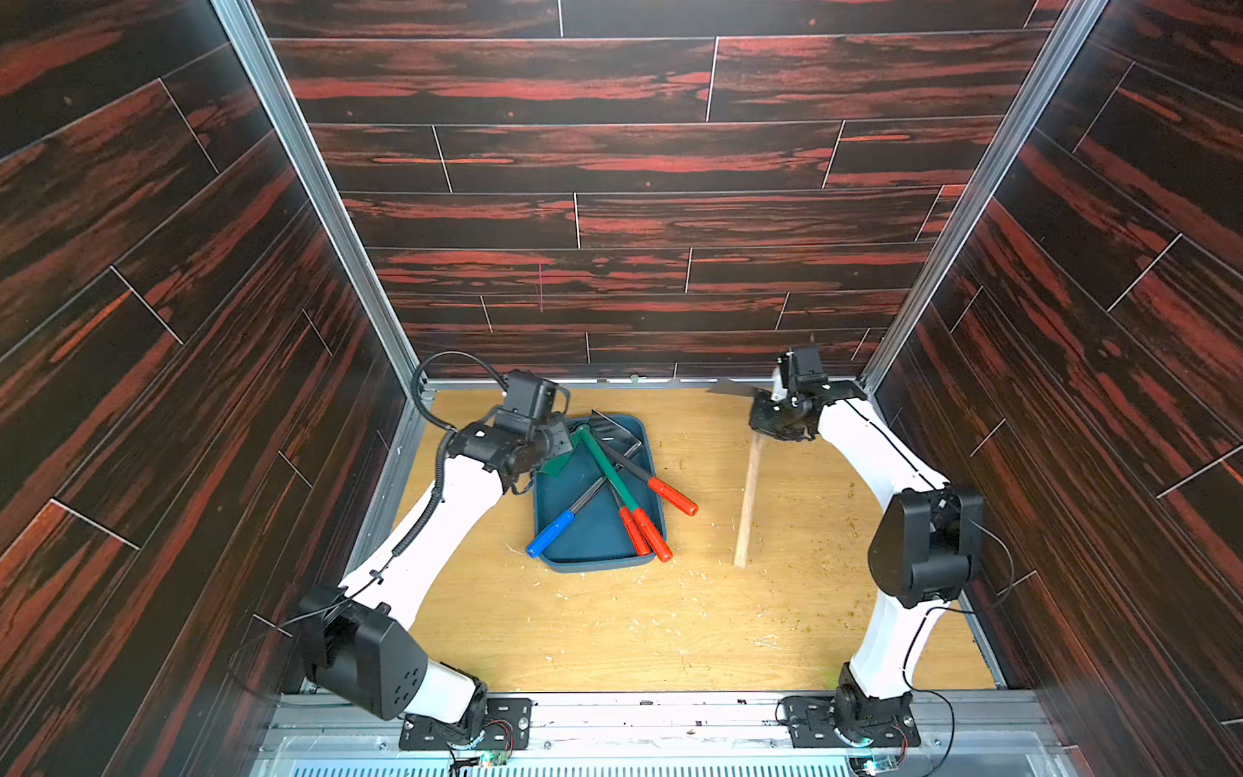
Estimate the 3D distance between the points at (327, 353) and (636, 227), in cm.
63.9
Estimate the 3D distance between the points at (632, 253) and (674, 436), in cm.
42.0
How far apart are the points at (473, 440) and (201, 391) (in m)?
0.400
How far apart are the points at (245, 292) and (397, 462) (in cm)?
50.7
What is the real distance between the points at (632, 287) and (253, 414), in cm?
71.9
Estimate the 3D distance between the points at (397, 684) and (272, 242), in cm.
72.2
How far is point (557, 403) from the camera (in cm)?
64.5
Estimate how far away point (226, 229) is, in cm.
67.4
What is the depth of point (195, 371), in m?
0.621
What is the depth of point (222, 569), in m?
0.662
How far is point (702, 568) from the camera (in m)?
0.918
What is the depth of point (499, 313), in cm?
108.1
